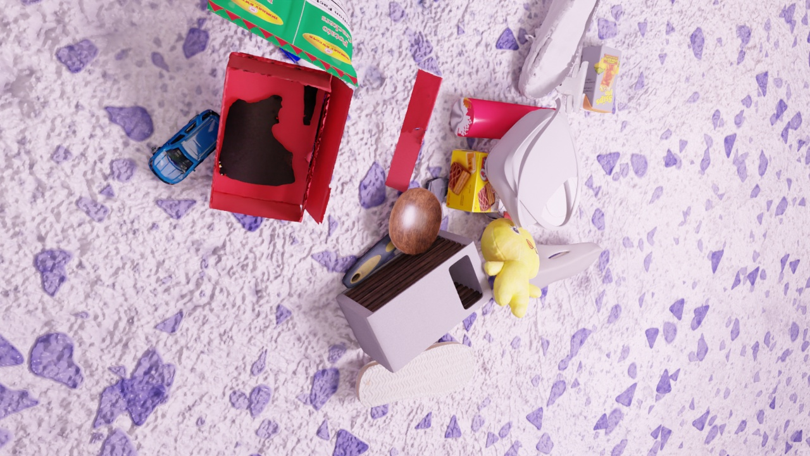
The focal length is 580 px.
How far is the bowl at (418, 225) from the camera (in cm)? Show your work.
Edge pixels: (415, 188), (415, 254)
Physical size across the line of sight ~ 11.4 cm
Size in pixels = 254 - 188 = 66 px
Distance from the camera = focal length * physical size / size in pixels = 580 * 11.4 / 66 = 100.2 cm
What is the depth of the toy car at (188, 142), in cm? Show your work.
Edge pixels: (152, 172), (219, 116)
Physical size across the line of sight ~ 11.8 cm
Size in pixels = sqrt((219 - 152)**2 + (172 - 116)**2) = 87 px
Distance from the camera = focal length * physical size / size in pixels = 580 * 11.8 / 87 = 78.7 cm
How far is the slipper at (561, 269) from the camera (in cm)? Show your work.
Edge pixels: (537, 253), (601, 250)
Physical size across the line of sight ~ 12.9 cm
Size in pixels = sqrt((601 - 537)**2 + (253 - 250)**2) = 64 px
Distance from the camera = focal length * physical size / size in pixels = 580 * 12.9 / 64 = 116.9 cm
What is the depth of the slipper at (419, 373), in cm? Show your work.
Edge pixels: (357, 392), (476, 359)
Physical size across the line of sight ~ 22.7 cm
Size in pixels = sqrt((476 - 357)**2 + (392 - 359)**2) = 123 px
Distance from the camera = focal length * physical size / size in pixels = 580 * 22.7 / 123 = 107.0 cm
